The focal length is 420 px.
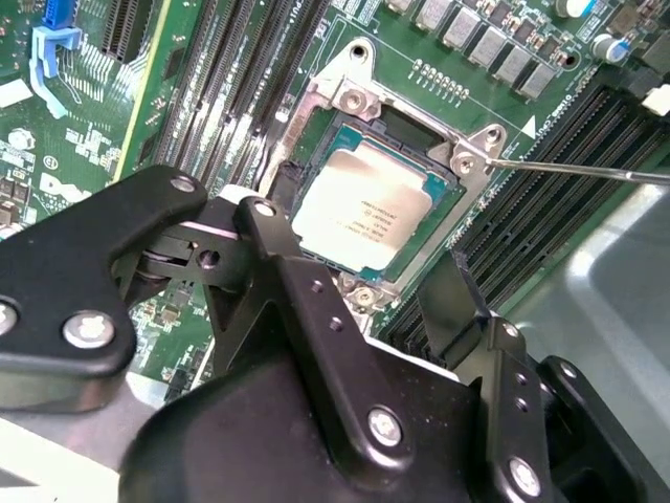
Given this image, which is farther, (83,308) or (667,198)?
(667,198)

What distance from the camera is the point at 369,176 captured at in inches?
5.87

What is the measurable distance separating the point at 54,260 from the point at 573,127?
0.509 ft

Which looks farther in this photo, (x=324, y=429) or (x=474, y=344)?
(x=474, y=344)

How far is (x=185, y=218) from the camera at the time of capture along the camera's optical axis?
10.0 cm

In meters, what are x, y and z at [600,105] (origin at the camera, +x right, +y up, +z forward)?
(0.092, 0.049, 0.141)

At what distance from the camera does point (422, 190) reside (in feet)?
0.501

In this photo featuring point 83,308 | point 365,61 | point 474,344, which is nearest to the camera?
point 83,308

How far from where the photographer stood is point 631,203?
16.3 cm

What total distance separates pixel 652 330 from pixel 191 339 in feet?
0.624

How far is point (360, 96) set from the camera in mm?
136

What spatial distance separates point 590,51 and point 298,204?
0.362 feet

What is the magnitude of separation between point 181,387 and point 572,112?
0.218m

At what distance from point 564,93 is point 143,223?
0.139 metres

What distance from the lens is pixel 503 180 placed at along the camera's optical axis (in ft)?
0.515

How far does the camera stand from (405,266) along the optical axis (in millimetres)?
178

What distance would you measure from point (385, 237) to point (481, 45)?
73 mm

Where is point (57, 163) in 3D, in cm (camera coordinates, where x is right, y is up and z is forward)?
(-10.4, 3.2, 15.4)

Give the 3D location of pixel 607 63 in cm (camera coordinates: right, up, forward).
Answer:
(8.9, 6.0, 13.3)

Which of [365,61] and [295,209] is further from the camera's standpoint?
[295,209]

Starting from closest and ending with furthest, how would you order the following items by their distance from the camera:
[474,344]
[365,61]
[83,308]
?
[83,308], [474,344], [365,61]

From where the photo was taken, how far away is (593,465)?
0.309 ft

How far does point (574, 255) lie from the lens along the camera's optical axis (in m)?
0.176
